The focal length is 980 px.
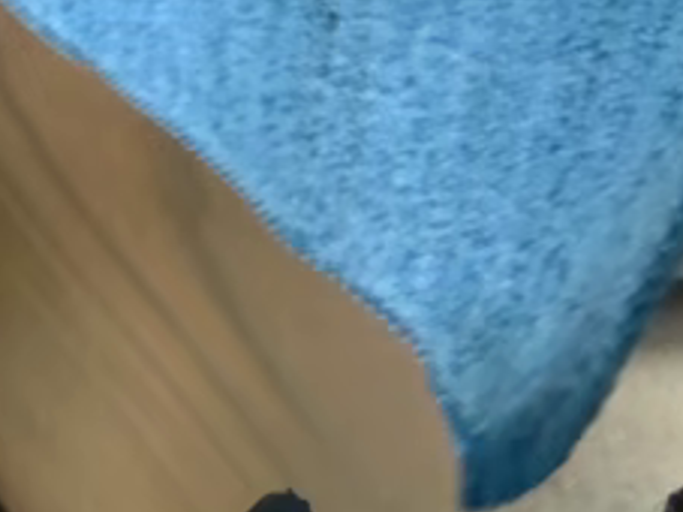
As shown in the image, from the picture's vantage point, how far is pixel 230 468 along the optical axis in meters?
0.198

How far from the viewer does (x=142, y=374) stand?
0.712ft

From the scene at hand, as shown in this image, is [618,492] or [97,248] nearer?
[618,492]

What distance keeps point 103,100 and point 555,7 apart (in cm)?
11.5

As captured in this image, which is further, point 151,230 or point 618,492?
point 151,230

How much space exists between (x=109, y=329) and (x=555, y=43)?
0.141m

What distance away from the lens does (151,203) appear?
0.195 metres

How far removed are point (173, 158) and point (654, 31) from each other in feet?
0.349

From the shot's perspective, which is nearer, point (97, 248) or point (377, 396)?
point (377, 396)

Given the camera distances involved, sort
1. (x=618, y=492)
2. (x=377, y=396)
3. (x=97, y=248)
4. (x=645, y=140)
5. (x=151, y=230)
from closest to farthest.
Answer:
1. (x=645, y=140)
2. (x=618, y=492)
3. (x=377, y=396)
4. (x=151, y=230)
5. (x=97, y=248)

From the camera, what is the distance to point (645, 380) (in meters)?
0.114

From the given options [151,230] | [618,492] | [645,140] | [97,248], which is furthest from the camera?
[97,248]

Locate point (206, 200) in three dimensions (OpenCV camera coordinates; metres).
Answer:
(-0.023, -0.010, 0.179)

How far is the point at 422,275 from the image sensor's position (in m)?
0.135

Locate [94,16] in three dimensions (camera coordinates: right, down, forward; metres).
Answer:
(-0.046, -0.045, 0.189)

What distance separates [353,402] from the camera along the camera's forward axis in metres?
0.160

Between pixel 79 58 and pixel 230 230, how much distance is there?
2.05 inches

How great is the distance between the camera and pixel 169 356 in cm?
20.5

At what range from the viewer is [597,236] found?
107 mm

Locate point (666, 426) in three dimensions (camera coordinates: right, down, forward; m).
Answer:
(0.039, 0.020, 0.113)

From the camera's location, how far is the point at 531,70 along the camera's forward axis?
0.114 meters

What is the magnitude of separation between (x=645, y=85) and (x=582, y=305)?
0.082ft

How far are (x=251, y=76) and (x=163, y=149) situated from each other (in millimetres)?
37
